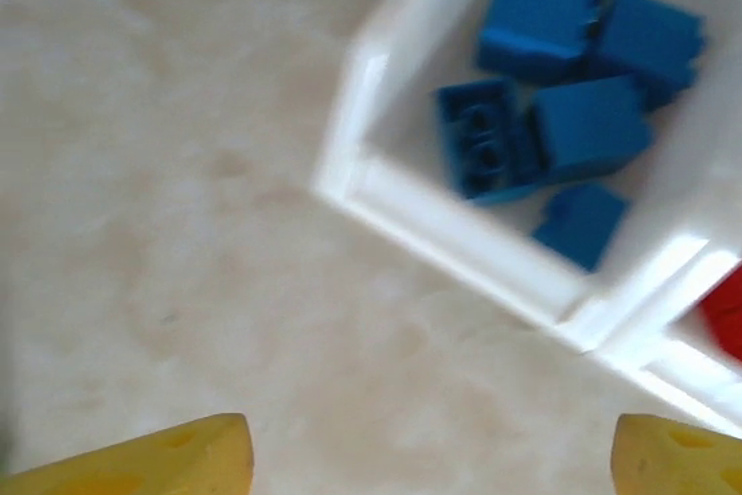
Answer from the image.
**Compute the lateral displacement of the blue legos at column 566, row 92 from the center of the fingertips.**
right: 0.054 metres

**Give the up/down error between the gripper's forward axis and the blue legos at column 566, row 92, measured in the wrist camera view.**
up: 0.035 metres

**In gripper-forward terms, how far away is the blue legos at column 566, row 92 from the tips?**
approx. 0.144 metres

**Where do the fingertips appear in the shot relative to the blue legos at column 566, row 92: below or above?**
below

